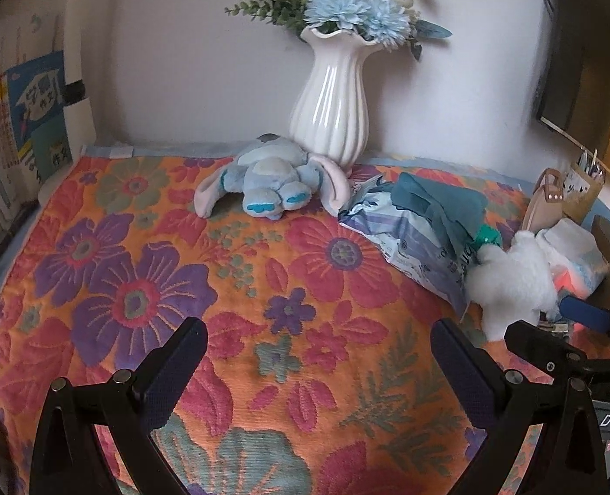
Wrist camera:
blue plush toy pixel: [273, 179]
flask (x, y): not in this picture
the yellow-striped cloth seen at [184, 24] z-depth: no yellow-striped cloth in this image
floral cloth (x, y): [147, 283]
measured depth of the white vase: 0.236 meters
